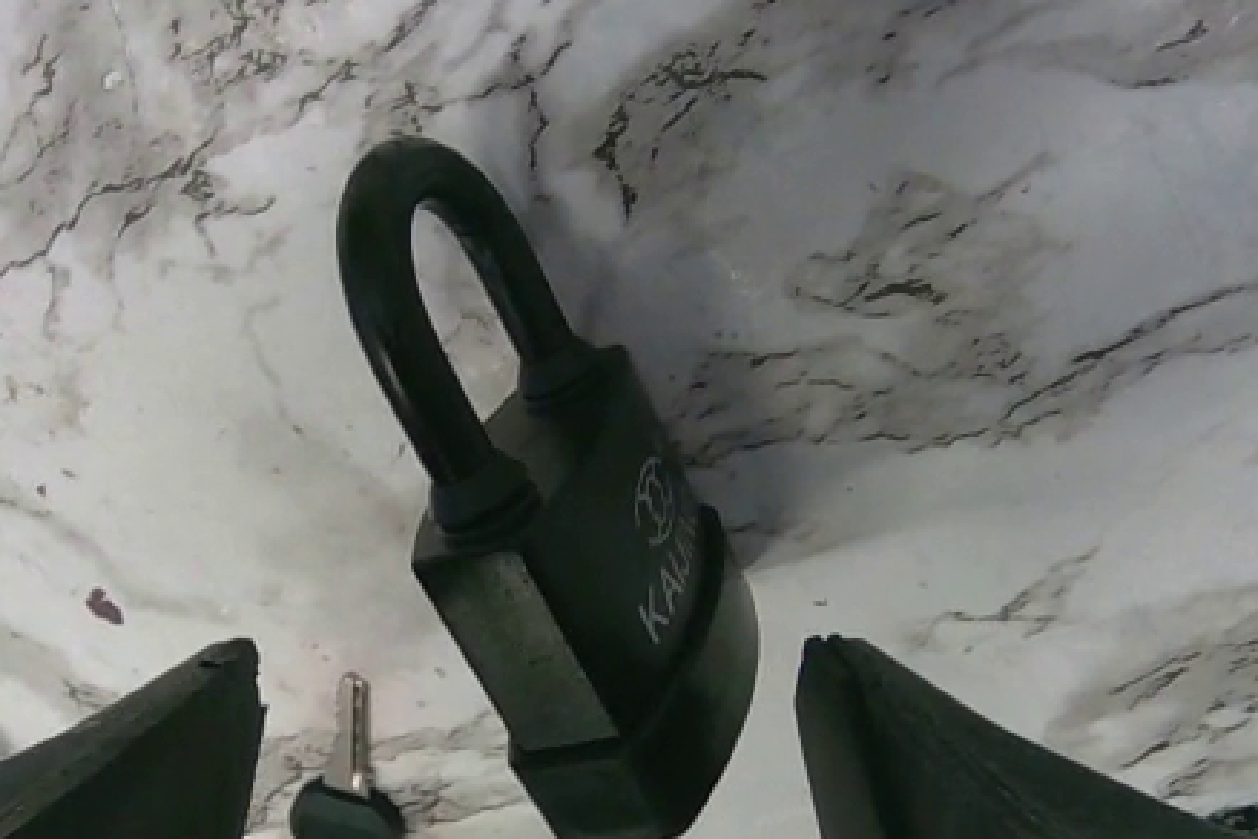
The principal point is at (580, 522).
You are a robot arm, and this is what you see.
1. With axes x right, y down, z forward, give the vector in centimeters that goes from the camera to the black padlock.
(0.1, 0.8, 13.4)
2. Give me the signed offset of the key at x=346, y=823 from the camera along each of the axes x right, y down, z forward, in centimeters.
(-5.3, 6.8, 25.3)
